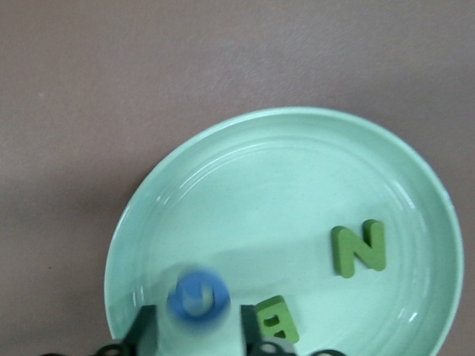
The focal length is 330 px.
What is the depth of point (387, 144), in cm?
16.6
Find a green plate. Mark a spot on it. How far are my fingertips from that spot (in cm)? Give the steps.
Where the fingertips would meet: pixel (197, 321), depth ≈ 16.4 cm
Green plate: pixel (245, 202), depth ≈ 18.8 cm
Forward = object depth - fingertip depth = 18.8 - 16.4 = 2.4 cm
Right of the fingertips ≈ 2.6 cm
Down from the fingertips ≈ -6.0 cm
Distance = √(forward² + right² + down²) = √(2.4² + 2.6² + (-6.0)²) = 7.0 cm
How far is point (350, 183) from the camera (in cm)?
18.8
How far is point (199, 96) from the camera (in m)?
0.18
